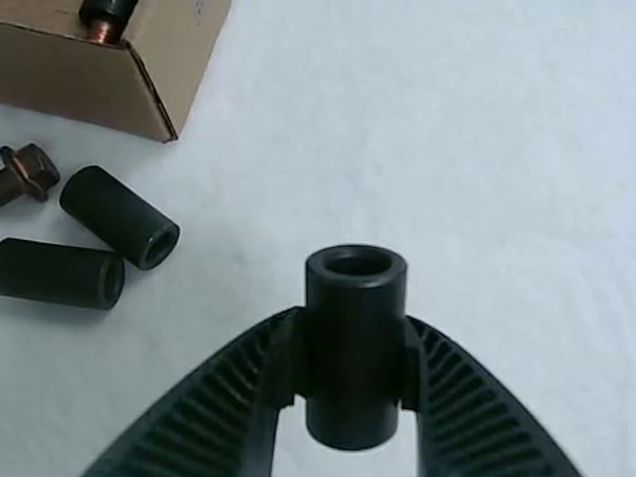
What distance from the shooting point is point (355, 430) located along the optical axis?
129 mm

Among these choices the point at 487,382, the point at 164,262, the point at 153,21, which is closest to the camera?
the point at 487,382

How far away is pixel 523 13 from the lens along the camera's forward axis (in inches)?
9.32

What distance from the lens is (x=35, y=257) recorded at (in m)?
0.197

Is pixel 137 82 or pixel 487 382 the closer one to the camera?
pixel 487 382

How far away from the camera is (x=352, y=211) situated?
21.4cm

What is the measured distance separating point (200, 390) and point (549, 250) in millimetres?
141

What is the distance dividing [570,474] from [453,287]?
0.396 ft

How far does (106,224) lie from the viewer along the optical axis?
0.202m

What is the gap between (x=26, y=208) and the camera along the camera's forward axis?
0.726 ft

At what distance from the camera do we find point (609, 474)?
180mm

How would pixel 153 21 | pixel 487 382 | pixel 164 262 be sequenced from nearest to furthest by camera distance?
pixel 487 382 → pixel 153 21 → pixel 164 262

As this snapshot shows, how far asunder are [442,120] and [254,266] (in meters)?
0.086

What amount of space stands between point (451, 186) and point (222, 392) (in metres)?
0.133

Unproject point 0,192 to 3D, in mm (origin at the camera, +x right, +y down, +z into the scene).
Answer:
(-102, -15, 213)

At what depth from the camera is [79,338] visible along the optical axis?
20.5 cm

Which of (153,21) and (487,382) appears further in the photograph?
(153,21)

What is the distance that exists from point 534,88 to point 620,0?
2.12 inches

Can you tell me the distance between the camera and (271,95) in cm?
23.1

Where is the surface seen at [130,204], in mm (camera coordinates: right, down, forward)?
(-59, -11, 203)

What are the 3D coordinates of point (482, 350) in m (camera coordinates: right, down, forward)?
(0.053, 0.036, 0.195)

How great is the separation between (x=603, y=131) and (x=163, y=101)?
153mm

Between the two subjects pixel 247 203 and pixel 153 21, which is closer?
pixel 153 21
